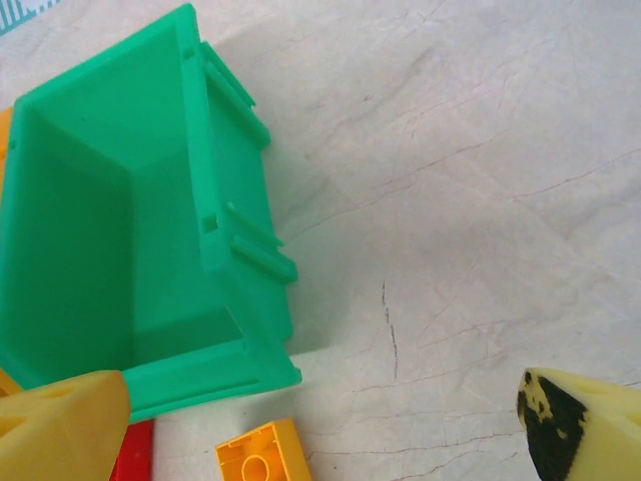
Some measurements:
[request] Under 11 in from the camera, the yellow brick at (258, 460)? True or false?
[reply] true
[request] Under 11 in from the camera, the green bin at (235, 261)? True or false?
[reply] true
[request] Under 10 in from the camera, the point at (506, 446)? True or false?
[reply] true
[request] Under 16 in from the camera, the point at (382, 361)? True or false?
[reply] true
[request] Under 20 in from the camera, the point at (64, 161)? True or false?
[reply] true
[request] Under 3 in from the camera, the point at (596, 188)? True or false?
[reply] false
